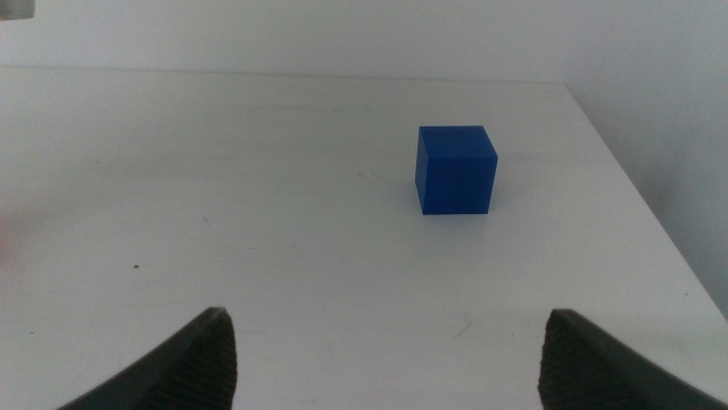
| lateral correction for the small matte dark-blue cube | right by 6 cm |
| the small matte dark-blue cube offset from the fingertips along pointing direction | 27 cm |
